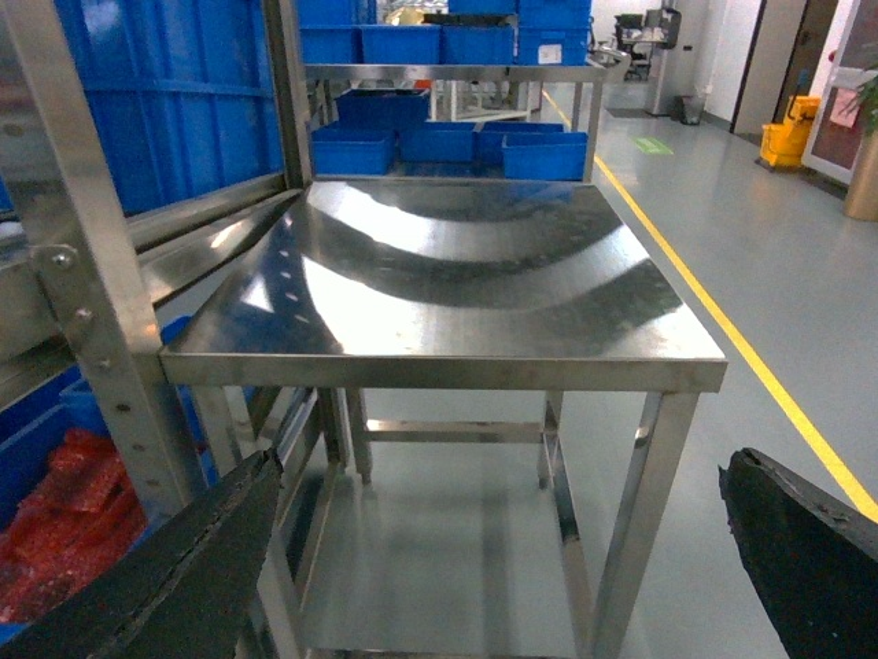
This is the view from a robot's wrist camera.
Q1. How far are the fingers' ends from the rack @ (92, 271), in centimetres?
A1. 44.1 centimetres

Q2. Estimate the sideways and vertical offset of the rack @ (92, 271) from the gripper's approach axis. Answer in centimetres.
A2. left by 29.1 centimetres and down by 9.5 centimetres

